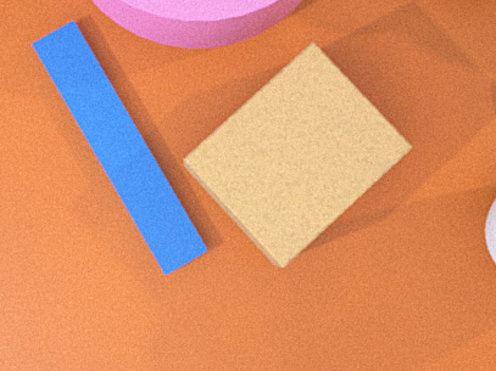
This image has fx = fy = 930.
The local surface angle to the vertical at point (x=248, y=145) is 90 degrees.
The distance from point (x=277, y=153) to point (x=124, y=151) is 6 centimetres.
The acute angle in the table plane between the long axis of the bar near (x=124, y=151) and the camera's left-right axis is 59 degrees.
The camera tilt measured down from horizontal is 85 degrees.
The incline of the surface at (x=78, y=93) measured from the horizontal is 0 degrees.
